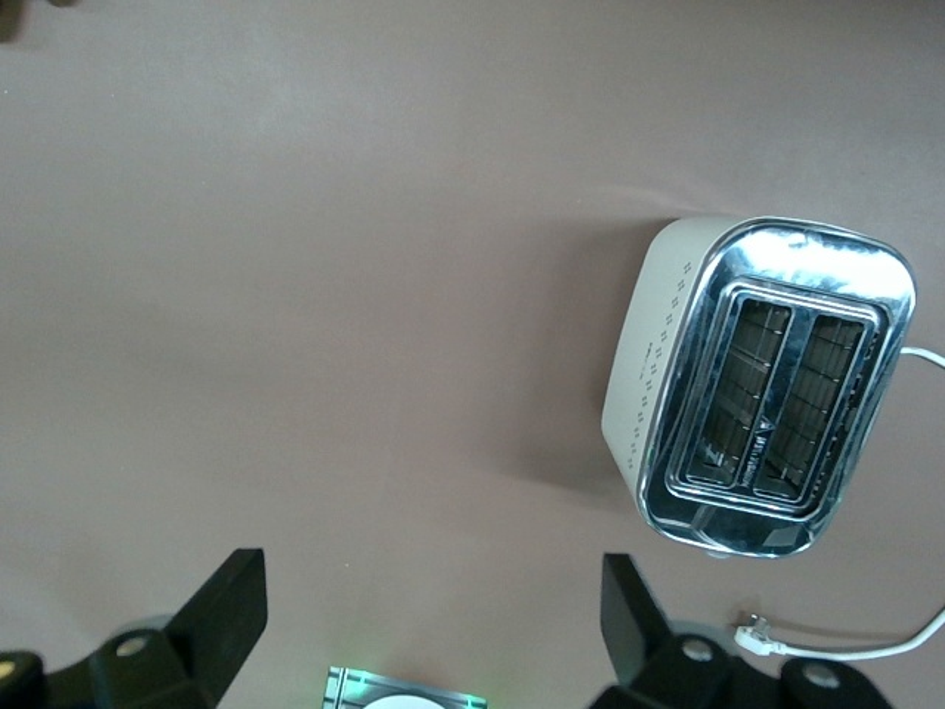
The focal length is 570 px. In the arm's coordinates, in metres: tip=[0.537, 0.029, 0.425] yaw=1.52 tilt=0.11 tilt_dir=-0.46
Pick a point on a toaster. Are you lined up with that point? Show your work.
Toaster: at (762, 384)
Going straight down, the gripper lands at: (479, 325)
Offset right in the image ≈ 0.207 m
Offset up in the image ≈ -0.015 m
Image right, in the arm's axes = (cos(yaw), sin(yaw)) = (cos(1.52), sin(1.52)) = (0.051, 0.999)
Image up, in the arm's axes = (-sin(yaw), cos(yaw)) = (-0.999, 0.051)
Move = offset right × image right + offset up × image up = 0.207 × (0.051, 0.999) + (-0.015) × (-0.999, 0.051) = (0.026, 0.206) m
New position = tip + move = (0.537, 0.029) + (0.026, 0.206) = (0.563, 0.235) m
Length of the move = √(0.026² + 0.206²) = 0.208 m
Lined up (within 0.02 m)? 0.208 ≥ 0.02, so no
